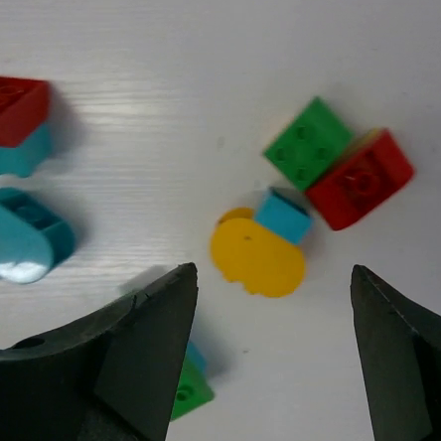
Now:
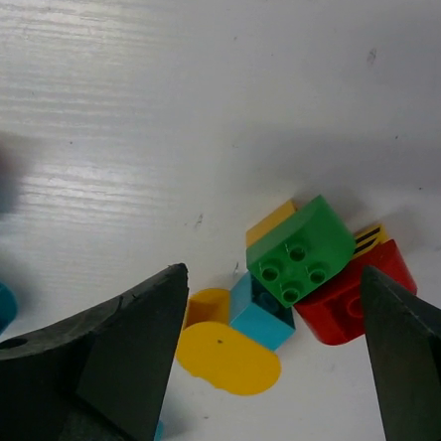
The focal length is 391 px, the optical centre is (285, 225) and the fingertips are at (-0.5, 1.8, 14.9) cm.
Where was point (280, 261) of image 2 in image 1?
[291, 146]
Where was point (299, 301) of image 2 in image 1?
[310, 186]
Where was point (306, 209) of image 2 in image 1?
[307, 105]
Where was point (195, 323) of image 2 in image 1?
[225, 220]
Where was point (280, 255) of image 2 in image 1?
[290, 141]
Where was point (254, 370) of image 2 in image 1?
[282, 268]
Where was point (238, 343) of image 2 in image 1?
[264, 238]
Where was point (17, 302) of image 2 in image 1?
[74, 234]
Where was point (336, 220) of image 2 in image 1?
[333, 115]
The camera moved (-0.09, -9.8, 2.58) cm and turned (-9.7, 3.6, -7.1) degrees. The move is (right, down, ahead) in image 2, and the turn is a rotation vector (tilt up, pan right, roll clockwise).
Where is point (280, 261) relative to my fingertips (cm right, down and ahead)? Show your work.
Match in image 1: (291, 146)
Lens distortion: small
Corrected for the turn = (291, 146) rotated by (9.7, -3.6, 7.1) degrees = (281, 74)
Shift in y = 74 - 261 = -187 px
Pixels from centre = 74 - 225 = -151 px
Depth = (focal length * move down - pixels from centre * move ahead) / shift = (391 * (-9.8) - (-151) * 2.58) / (-187) = (-3831.8 - (-389.58)) / (-187) = -3442.22 / (-187) = 18.4 cm
Right of the camera = (x - centre x) * depth / focal length = (280 - 285) * 18.4 / 391 = -0.2 cm
Down from the camera = (y - centre y) * depth / focal length = (261 - 225) * 18.4 / 391 = 1.7 cm
Offset = (right, down, depth) - fingertips = (-0.2, 1.7, 18.4) - (-0.5, 1.8, 14.9) = (0.3, -0.1, 3.5) cm
Would closing now pinch that exact spot? no
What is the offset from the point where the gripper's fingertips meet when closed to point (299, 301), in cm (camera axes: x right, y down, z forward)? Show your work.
Match in image 1: (310, 186)
Lens distortion: small
Corrected for the turn = (310, 186) rotated by (9.7, -3.6, 7.1) degrees = (295, 120)
Shift in y = 120 - 301 = -181 px
Pixels from centre = 120 - 225 = -105 px
Depth = (focal length * move down - pixels from centre * move ahead) / shift = (391 * (-9.8) - (-105) * 2.58) / (-181) = (-3831.8 - (-270.9)) / (-181) = -3560.9 / (-181) = 19.7 cm
Right of the camera = (x - centre x) * depth / focal length = (299 - 285) * 19.7 / 391 = 0.7 cm
Down from the camera = (y - centre y) * depth / focal length = (301 - 225) * 19.7 / 391 = 3.8 cm
Offset = (right, down, depth) - fingertips = (0.7, 3.8, 19.7) - (-0.5, 1.8, 14.9) = (1.2, 2.0, 4.8) cm
Would closing now pinch that exact spot? no
